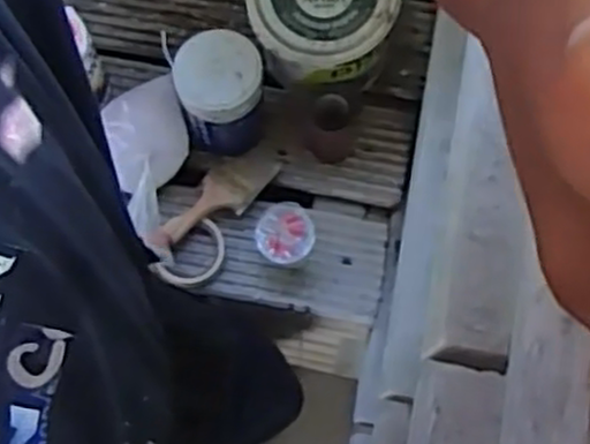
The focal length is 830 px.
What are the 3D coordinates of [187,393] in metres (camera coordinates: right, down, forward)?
(-0.077, 0.122, 0.588)

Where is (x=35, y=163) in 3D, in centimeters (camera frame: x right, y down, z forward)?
(-9.9, -2.2, 31.5)

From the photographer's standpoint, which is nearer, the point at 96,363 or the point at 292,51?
the point at 96,363

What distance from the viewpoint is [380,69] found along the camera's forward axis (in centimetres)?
112.7

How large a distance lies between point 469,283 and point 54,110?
29.6cm

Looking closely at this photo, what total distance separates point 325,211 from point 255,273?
12.5cm

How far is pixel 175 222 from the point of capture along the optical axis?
1062 mm

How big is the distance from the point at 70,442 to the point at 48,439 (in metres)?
0.02

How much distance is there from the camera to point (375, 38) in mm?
949

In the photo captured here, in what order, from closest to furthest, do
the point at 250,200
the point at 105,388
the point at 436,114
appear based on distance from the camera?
the point at 105,388 → the point at 436,114 → the point at 250,200

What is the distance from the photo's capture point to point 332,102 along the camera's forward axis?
1032mm

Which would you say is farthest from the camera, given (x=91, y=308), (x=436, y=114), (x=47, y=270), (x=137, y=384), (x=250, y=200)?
(x=250, y=200)

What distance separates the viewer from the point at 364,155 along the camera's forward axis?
1108 mm

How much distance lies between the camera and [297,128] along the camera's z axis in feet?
3.65

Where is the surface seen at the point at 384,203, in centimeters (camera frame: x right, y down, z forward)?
(11.9, -2.4, 110.7)

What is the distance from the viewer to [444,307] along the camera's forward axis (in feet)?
1.76

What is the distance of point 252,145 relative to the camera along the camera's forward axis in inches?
44.11

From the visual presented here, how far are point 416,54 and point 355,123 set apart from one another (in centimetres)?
12.5

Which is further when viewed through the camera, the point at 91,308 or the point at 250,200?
the point at 250,200

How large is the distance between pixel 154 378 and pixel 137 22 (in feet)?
2.62

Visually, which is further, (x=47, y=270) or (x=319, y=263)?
(x=319, y=263)

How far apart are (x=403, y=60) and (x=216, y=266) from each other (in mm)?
375

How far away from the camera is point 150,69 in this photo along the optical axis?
1.16m
